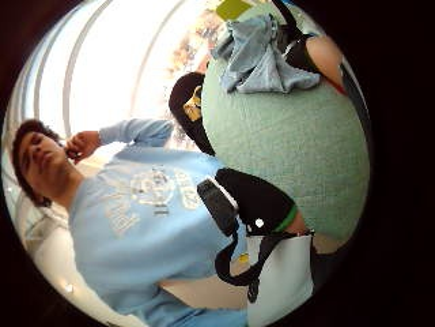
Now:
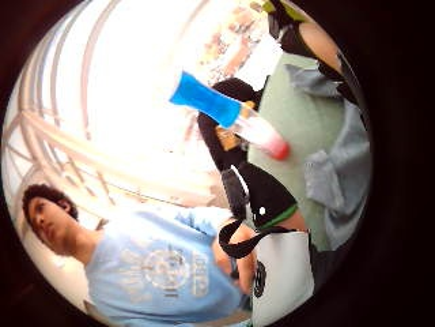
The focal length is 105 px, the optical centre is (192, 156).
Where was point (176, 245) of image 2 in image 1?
[157, 167]
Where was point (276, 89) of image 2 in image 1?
[211, 66]
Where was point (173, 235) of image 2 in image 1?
[157, 165]
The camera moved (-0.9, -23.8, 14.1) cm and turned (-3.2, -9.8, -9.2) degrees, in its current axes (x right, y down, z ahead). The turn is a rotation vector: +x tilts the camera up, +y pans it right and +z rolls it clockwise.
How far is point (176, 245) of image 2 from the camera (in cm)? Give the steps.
Match in image 1: (157, 167)
Lens distortion: too large to triangulate
Depth by eye: about 23.2 cm
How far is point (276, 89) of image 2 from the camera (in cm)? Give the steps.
Match in image 1: (211, 66)
Lens distortion: too large to triangulate
Depth by eye: about 20.0 cm
